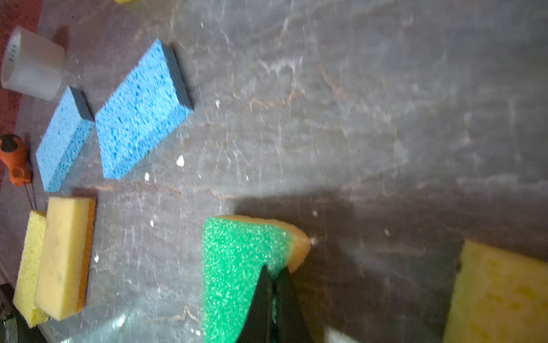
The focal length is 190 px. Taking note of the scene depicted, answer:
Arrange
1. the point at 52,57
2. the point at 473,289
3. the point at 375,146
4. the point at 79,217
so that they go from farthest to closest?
the point at 52,57 > the point at 79,217 > the point at 375,146 > the point at 473,289

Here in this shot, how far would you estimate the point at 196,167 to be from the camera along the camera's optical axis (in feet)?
0.54

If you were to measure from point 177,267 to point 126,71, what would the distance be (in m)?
0.22

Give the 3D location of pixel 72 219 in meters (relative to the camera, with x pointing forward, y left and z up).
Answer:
(0.209, 0.215, -0.054)

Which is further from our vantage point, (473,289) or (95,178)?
(95,178)

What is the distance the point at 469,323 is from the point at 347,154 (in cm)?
8.1

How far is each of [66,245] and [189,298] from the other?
16.6cm

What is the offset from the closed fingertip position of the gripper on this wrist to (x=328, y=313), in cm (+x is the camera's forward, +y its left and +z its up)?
(1.4, -3.4, -2.7)

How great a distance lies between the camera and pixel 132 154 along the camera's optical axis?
0.615ft

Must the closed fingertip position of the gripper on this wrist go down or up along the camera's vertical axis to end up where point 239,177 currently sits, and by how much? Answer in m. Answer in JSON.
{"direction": "up", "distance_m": 0.043}

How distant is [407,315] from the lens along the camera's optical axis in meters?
0.09

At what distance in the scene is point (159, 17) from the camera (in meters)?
0.21

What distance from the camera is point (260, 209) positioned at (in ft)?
0.44

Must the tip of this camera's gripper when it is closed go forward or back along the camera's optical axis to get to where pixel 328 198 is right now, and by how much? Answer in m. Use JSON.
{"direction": "forward", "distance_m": 0.021}

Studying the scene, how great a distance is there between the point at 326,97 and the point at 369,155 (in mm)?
43

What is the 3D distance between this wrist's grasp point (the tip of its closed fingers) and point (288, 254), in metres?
0.01

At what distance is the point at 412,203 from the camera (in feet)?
0.32

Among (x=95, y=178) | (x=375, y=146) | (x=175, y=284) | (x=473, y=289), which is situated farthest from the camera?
(x=95, y=178)

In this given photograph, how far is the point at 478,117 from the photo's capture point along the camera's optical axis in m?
0.09

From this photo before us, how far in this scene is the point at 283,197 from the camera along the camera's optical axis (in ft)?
0.42

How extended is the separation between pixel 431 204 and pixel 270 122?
10.1cm

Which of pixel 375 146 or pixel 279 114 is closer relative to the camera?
pixel 375 146

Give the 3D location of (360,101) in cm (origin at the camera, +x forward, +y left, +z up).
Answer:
(11.3, -5.3, 3.6)

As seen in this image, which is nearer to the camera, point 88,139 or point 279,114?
point 279,114

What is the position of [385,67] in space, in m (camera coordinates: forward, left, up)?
(0.109, -0.065, 0.052)

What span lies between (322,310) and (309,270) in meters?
0.02

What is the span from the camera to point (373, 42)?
0.371 feet
